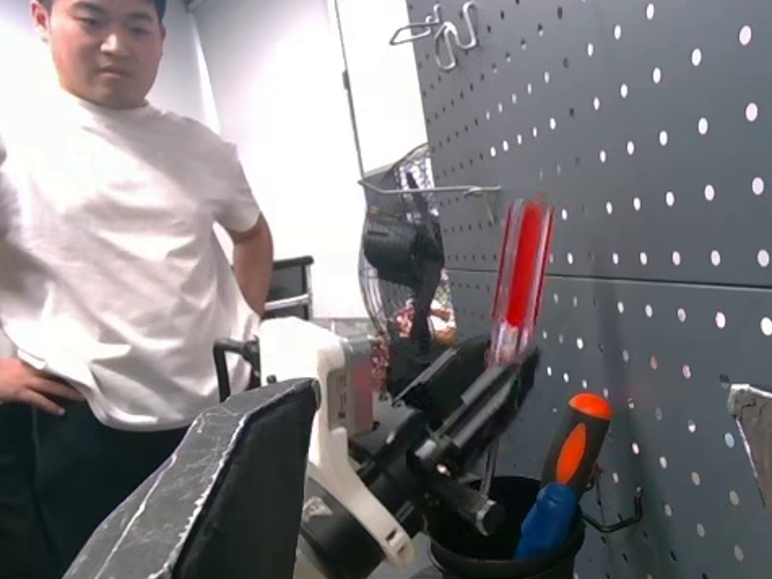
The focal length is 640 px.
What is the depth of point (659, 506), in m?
0.331
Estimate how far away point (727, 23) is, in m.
0.228
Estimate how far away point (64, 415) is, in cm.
96.1
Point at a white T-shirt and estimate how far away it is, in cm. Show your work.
Location: (114, 291)
Endpoints: (112, 111), (112, 425)
Apparent span = 425 - 111 = 314 px
True span ~ 47.7 cm
Depth = focal length * true span / apparent span = 640 * 47.7 / 314 = 97.2 cm
